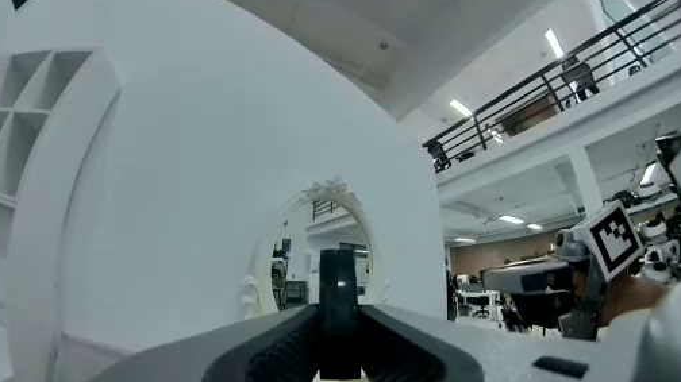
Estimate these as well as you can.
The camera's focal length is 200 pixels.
| the flat black makeup case width, estimated (millimetres) | 19 |
| the flat black makeup case range from camera (millimetres) | 101 |
